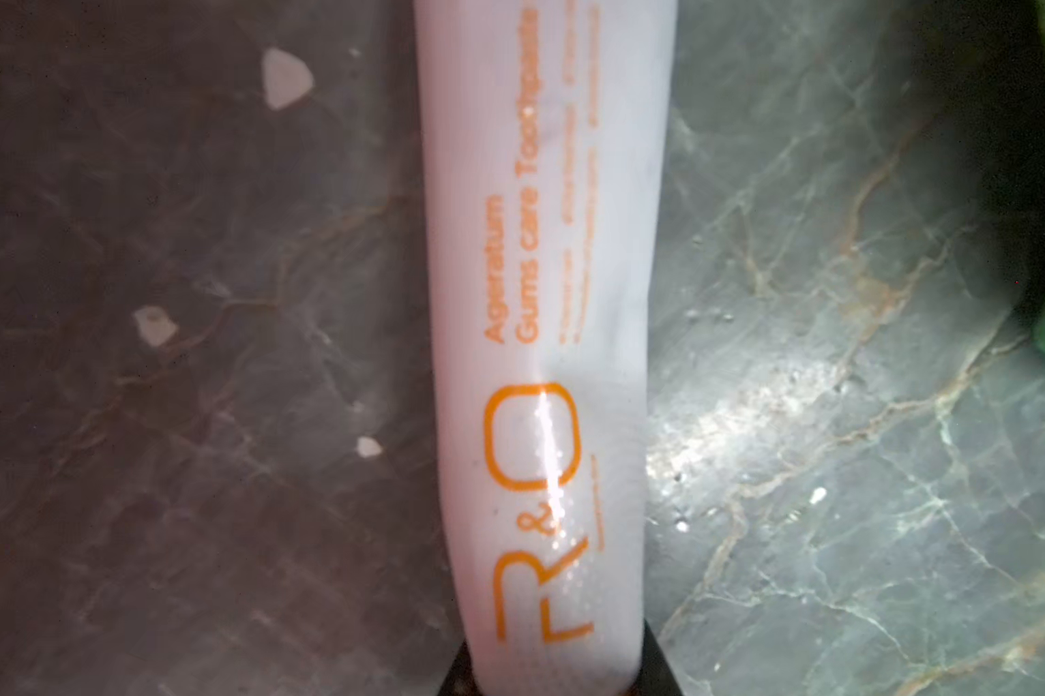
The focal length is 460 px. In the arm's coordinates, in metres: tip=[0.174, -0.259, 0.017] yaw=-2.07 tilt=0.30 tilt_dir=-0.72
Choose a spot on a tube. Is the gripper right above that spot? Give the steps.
Tube: pixel (545, 54)
Spot straight below the gripper: (558, 642)
Offset right in the image ≈ -0.003 m
Offset up in the image ≈ 0.097 m
Image right, in the arm's axes = (cos(yaw), sin(yaw)) = (cos(-2.07), sin(-2.07)) = (-0.479, -0.878)
Image up, in the arm's axes = (-sin(yaw), cos(yaw)) = (0.878, -0.479)
Move = offset right · image right + offset up · image up = -0.003 · (-0.479, -0.878) + 0.097 · (0.878, -0.479) = (0.087, -0.044) m
Goal = tip + move = (0.174, -0.259) + (0.087, -0.044) = (0.261, -0.303) m
Distance to move = √(0.087² + (-0.044)²) = 0.097 m
Lined up (within 0.02 m)? 0.097 ≥ 0.02, so no
